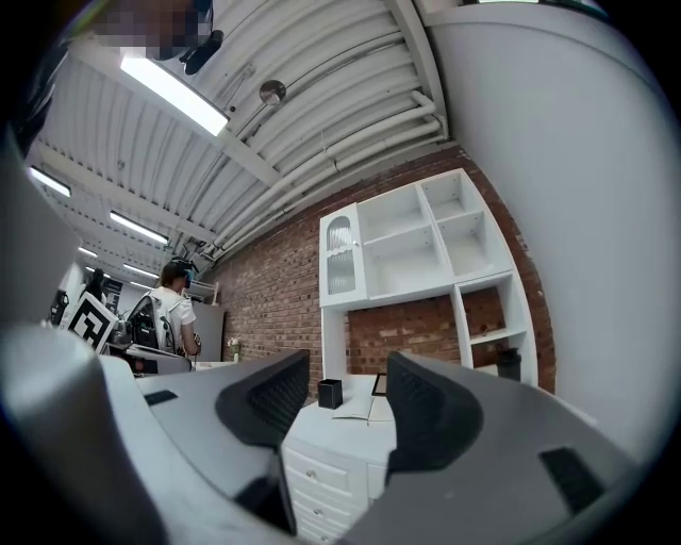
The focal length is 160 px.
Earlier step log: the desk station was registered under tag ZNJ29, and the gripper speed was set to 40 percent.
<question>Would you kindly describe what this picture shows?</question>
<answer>A wide-angle view past two dark gripper fingers shows a white desk with drawers and shelving against a brick wall, with a person wearing a backpack off to the left under a white ceiling with bright lights.</answer>
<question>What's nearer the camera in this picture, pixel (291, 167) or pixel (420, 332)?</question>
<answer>Pixel (420, 332)</answer>
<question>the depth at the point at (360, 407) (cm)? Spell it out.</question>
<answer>Fifty-eight centimetres</answer>
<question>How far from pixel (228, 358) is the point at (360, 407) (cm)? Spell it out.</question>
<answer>Two hundred seventeen centimetres</answer>
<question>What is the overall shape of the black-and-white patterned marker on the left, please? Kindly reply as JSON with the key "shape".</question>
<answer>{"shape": "square"}</answer>
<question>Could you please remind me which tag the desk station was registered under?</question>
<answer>The desk station was registered under tag ZNJ29.</answer>
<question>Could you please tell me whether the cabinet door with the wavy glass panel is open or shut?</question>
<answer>Shut</answer>
